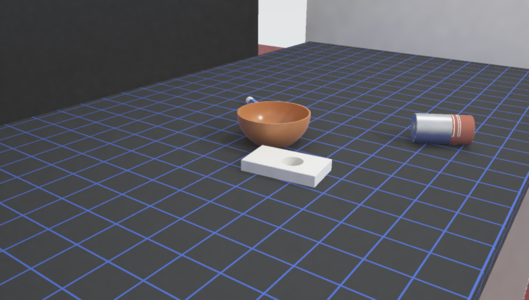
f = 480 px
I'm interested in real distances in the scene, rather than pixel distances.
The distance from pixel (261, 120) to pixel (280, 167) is 0.13 m.
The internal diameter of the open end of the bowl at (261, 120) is 0.08 m.
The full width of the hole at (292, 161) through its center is 0.02 m.
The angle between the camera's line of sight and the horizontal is 22 deg.
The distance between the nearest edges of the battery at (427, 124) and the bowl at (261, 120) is 0.11 m.
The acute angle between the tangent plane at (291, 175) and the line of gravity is 0 deg.
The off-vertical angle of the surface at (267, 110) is 13 deg.
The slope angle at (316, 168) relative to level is 1 deg.
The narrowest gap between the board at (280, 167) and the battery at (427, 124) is 0.12 m.
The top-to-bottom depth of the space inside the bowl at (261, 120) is 0.03 m.
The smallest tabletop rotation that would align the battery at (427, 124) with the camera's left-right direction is 6 deg.
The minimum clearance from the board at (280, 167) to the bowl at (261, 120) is 0.01 m.
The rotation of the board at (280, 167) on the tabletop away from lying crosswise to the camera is 28 deg.
